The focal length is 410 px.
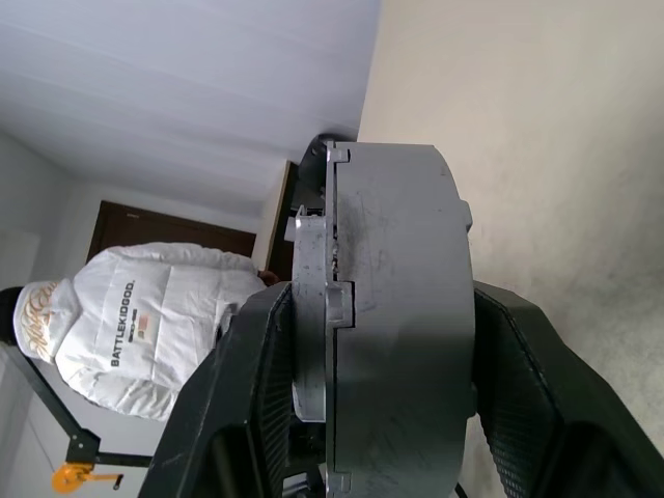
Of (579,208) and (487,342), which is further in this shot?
(579,208)

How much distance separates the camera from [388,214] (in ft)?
0.28

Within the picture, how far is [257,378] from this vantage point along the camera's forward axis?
62mm

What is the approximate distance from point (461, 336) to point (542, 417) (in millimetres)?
19

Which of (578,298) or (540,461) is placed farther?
(578,298)

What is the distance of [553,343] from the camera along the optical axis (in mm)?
67

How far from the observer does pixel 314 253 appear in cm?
8.7

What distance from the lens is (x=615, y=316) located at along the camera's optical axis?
0.16 m

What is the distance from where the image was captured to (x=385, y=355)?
76 mm

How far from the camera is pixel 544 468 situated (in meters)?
0.06

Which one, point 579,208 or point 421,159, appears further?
point 579,208

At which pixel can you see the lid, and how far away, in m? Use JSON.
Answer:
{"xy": [311, 311], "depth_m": 0.083}

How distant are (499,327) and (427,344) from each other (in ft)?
0.04

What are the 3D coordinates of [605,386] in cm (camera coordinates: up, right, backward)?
(-2.1, 4.2, -6.2)

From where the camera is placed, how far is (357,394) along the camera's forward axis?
0.08 meters

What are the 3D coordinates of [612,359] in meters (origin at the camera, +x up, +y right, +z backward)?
(-0.044, 0.113, -0.161)

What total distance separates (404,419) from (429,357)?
0.043 ft
